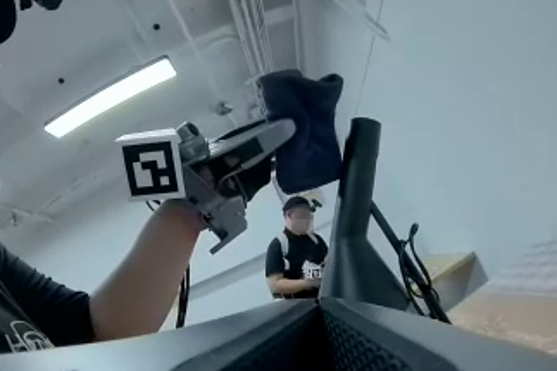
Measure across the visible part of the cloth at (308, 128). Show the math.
Physical size ≈ 14.2 cm
Opposite edges: (297, 70), (320, 185)
Apparent size = √((320 - 297)² + (185 - 70)²) = 117 px
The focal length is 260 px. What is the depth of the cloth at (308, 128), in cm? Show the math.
Depth = focal length × physical size / apparent size = 260 × 14.2 / 117 = 31.6 cm
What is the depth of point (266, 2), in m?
2.10
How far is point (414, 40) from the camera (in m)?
1.19
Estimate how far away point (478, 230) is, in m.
1.32
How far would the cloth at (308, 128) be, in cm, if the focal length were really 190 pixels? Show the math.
Depth = focal length × physical size / apparent size = 190 × 14.2 / 117 = 23.1 cm
